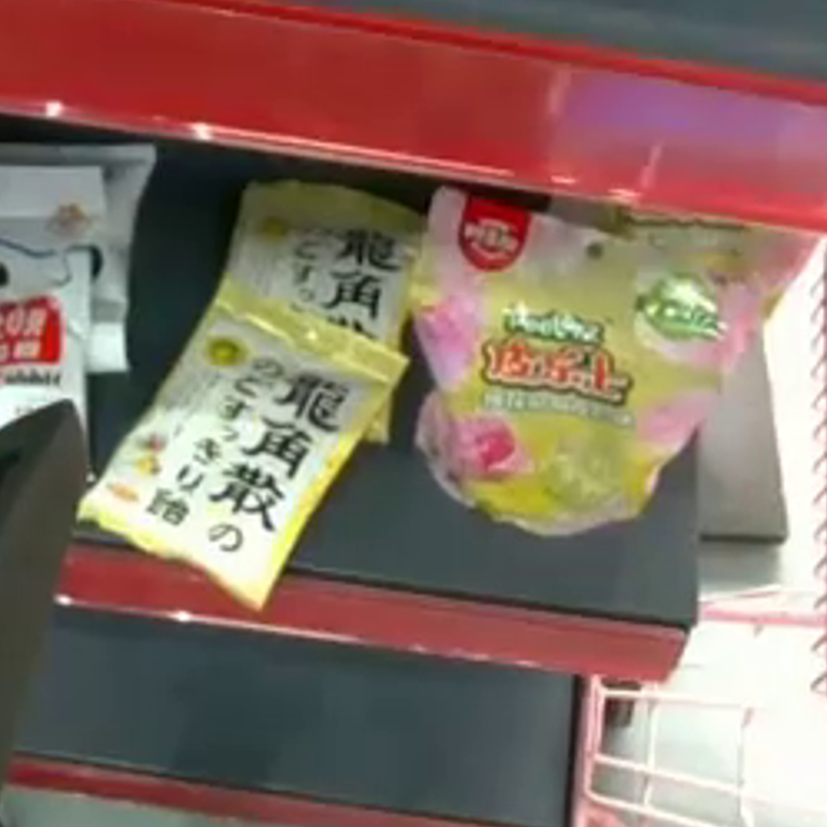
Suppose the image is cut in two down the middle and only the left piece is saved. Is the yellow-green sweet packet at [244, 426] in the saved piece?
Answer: yes
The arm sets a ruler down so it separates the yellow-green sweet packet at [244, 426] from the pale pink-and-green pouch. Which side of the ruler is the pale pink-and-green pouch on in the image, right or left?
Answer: right
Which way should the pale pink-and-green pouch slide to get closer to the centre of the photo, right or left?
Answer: left
